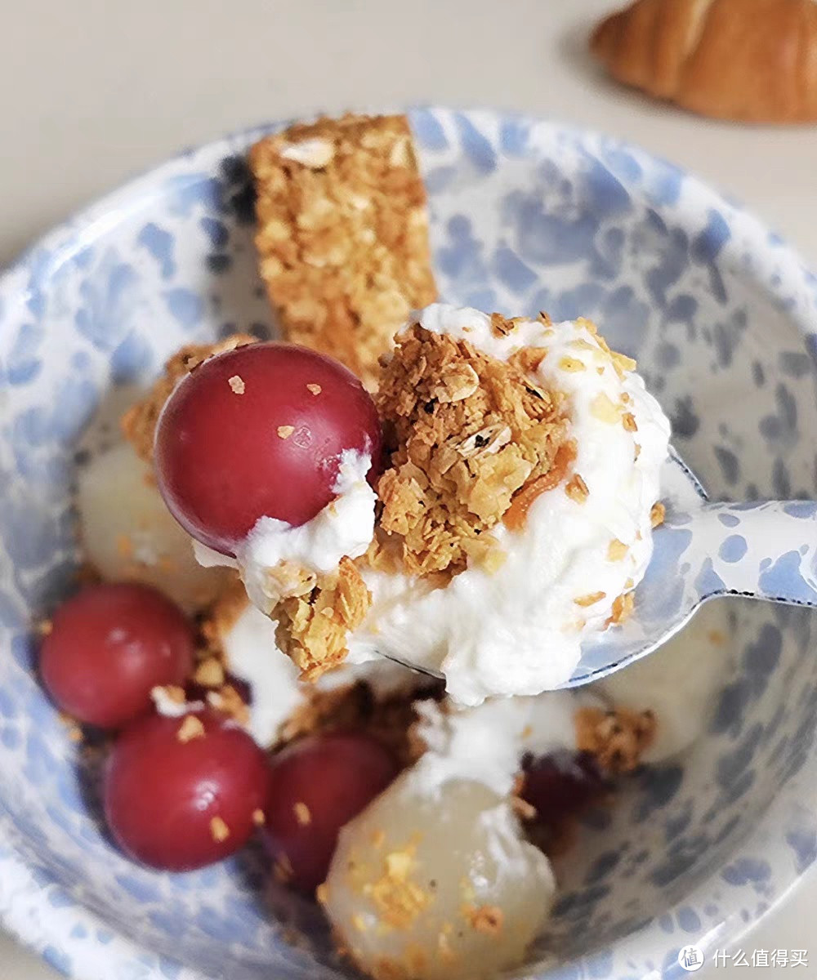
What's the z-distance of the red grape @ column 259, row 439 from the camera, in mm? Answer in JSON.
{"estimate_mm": 178}
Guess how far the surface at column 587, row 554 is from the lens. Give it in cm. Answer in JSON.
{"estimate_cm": 18.7}
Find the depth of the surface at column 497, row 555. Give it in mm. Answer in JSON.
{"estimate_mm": 186}
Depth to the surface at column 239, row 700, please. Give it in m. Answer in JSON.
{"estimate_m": 0.235}
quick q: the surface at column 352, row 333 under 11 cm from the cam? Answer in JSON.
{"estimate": false}
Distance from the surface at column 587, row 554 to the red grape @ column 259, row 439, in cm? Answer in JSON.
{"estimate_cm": 3.7}
